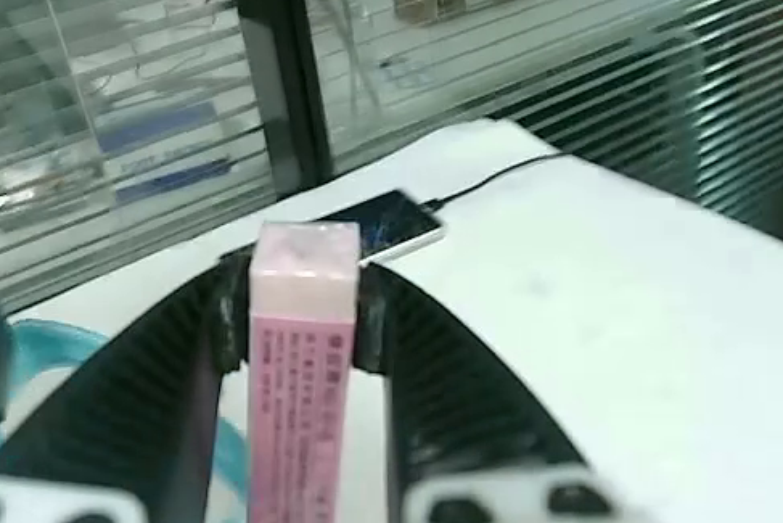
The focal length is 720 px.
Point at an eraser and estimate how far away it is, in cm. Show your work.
Pixel: (303, 415)
Edge pixels: (247, 384), (345, 390)
Apparent size = √((345 - 247)² + (390 - 384)²) = 98 px
Real size ≈ 1.8 cm
Depth = focal length × real size / apparent size = 720 × 1.8 / 98 = 13.2 cm
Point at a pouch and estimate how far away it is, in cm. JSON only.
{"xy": [44, 353], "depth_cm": 20.4}
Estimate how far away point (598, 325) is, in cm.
45.4
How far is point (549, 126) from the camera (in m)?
0.860
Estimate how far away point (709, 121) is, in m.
0.986
